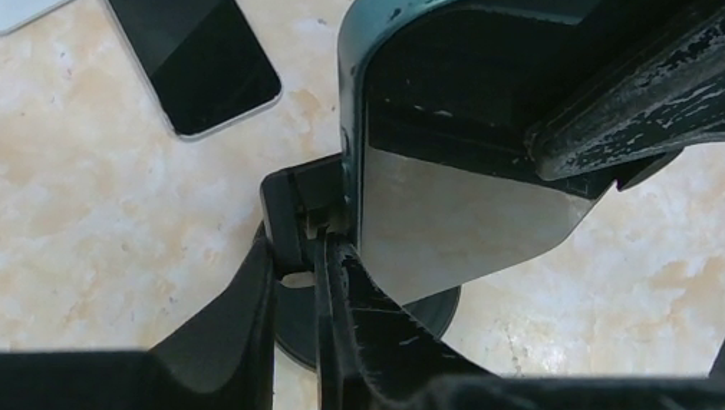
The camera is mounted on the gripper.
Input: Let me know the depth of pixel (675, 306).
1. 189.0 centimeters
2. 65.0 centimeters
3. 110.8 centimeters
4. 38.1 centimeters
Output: 4. 38.1 centimeters
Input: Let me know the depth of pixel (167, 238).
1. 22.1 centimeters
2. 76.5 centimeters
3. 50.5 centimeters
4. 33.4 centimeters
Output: 4. 33.4 centimeters
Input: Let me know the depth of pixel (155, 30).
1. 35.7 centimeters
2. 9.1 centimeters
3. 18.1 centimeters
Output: 1. 35.7 centimeters
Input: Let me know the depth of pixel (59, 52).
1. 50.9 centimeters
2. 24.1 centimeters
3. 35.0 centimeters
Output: 3. 35.0 centimeters
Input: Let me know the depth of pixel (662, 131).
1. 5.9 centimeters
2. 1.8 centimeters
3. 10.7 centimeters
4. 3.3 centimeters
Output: 3. 10.7 centimeters
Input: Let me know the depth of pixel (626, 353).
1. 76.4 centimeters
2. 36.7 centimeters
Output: 2. 36.7 centimeters
